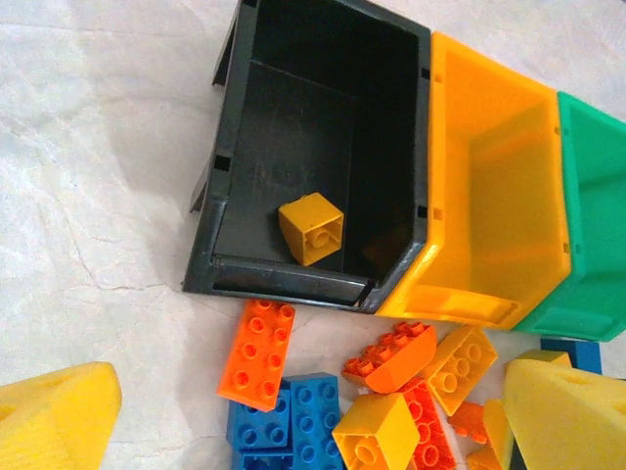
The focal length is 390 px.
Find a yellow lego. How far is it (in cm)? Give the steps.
Position in the image: (309, 220)
Endpoints: (300, 198), (326, 254)
Size in the image = √((326 − 300)² + (254 − 198)²) = 62 px
Actual size ≈ 4.2 cm
Distance = focal length × actual size ÷ size in the image = 390 × 4.2 ÷ 62 = 26.4 cm
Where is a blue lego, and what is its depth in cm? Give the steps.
Position in the image: (252, 428)
Endpoints: (228, 420), (289, 420)
Size in the image = 289 − 228 = 61 px
Actual size ≈ 3.5 cm
Distance = focal length × actual size ÷ size in the image = 390 × 3.5 ÷ 61 = 22.4 cm
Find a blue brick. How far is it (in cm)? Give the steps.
Position in the image: (316, 391)
Endpoints: (291, 424), (337, 420)
Size in the image = √((337 − 291)² + (424 − 420)²) = 46 px
Actual size ≈ 2.9 cm
Distance = focal length × actual size ÷ size in the image = 390 × 2.9 ÷ 46 = 24.6 cm
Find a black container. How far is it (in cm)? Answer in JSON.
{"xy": [325, 77], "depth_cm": 28.6}
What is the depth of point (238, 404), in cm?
21.4
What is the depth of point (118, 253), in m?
0.22
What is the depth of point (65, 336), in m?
0.20
